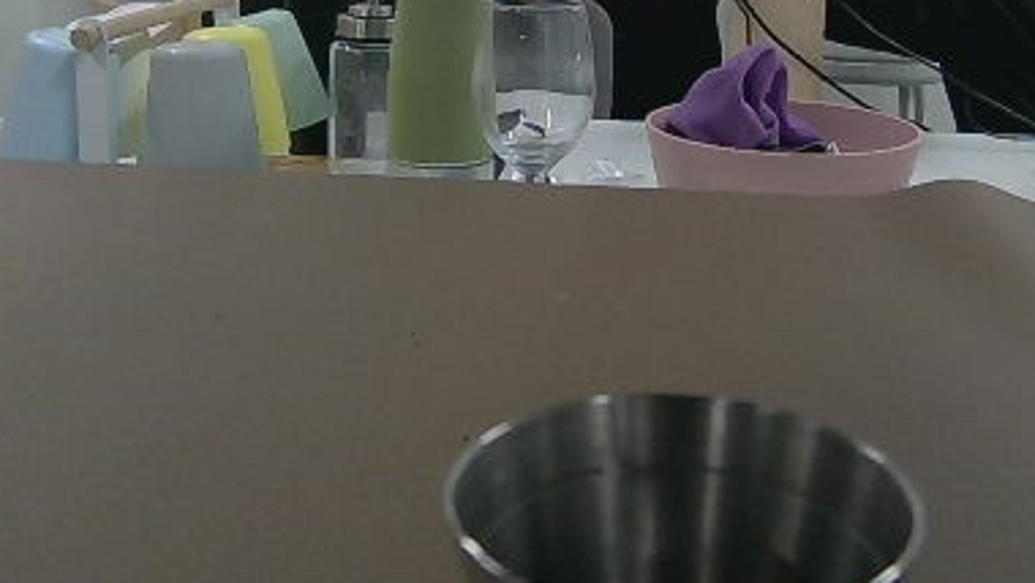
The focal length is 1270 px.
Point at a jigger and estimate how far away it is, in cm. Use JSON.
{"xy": [685, 562], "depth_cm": 15.3}
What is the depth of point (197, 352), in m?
0.459
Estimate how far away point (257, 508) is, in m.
0.352
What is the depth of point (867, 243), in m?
0.606
